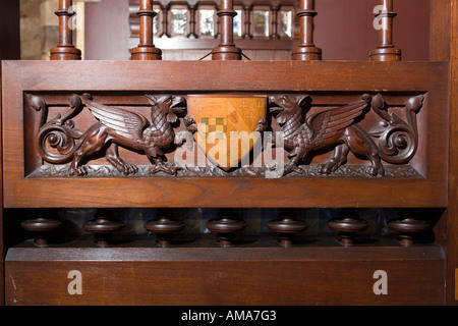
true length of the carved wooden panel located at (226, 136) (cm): 58.8
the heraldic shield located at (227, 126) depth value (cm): 116.8
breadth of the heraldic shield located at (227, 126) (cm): 11.2
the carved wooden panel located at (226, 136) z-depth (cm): 117.1
